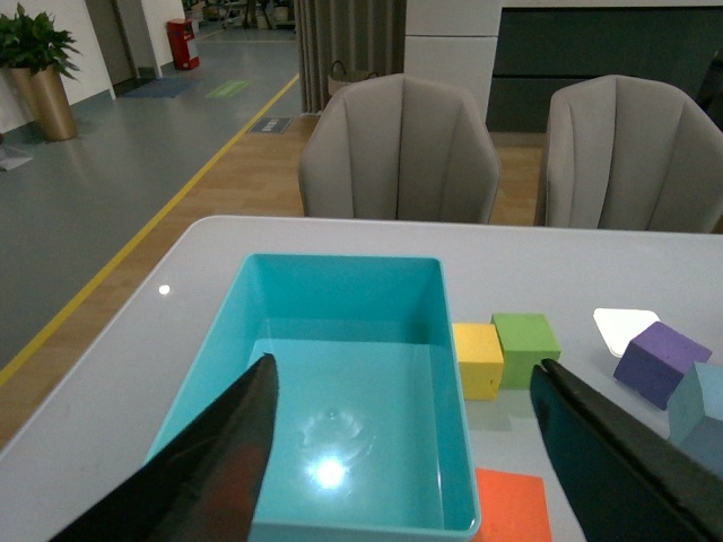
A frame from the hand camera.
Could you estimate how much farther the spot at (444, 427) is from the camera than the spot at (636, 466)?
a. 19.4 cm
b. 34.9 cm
b. 34.9 cm
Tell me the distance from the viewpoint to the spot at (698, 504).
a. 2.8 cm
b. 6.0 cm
b. 6.0 cm
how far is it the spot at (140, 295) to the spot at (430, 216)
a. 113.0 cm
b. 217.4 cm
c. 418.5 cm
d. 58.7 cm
d. 58.7 cm
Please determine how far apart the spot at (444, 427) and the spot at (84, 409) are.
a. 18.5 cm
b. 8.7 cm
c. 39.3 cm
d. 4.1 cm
c. 39.3 cm
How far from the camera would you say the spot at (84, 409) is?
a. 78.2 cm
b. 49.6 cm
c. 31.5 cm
b. 49.6 cm
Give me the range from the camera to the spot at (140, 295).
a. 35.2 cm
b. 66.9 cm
b. 66.9 cm
